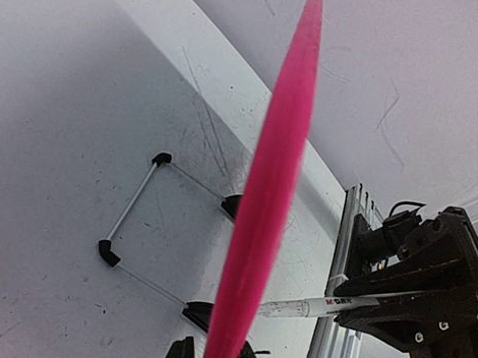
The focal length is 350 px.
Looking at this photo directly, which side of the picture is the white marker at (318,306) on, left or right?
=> Right
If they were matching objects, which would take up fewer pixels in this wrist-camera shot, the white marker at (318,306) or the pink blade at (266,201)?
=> The white marker
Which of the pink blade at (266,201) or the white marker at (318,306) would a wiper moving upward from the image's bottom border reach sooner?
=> The white marker
